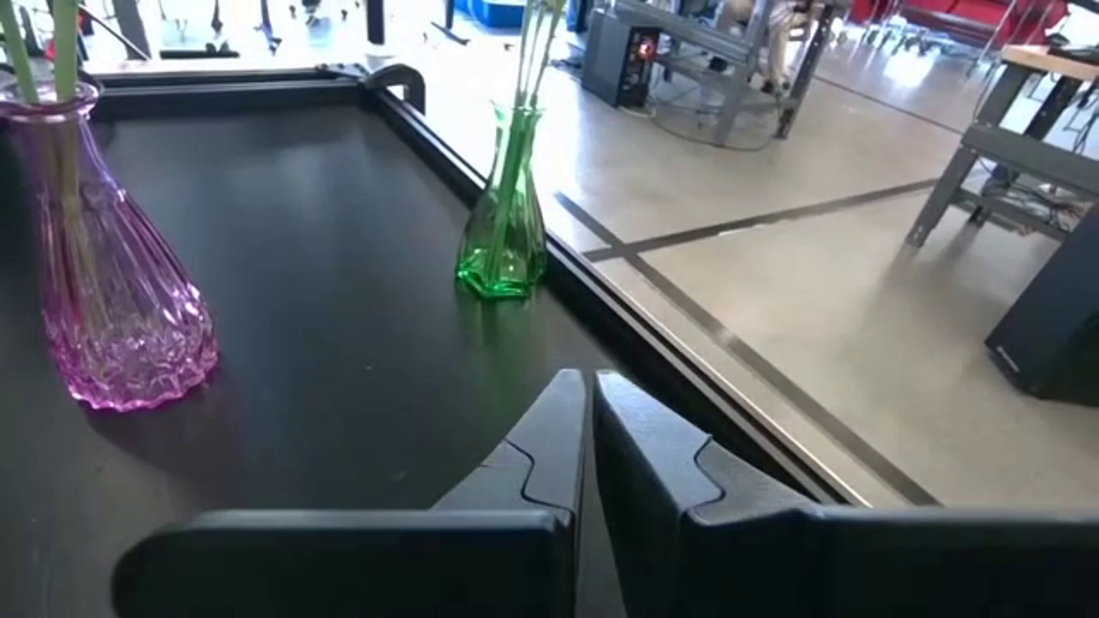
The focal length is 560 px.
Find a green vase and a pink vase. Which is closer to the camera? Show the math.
Green vase: pixel (502, 254), depth ≈ 37.1 cm
Pink vase: pixel (124, 309), depth ≈ 23.7 cm
Comparison: 23.7 < 37.1
Closer: pink vase
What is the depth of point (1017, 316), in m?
1.774
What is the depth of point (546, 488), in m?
0.061
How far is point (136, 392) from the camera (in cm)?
25.0
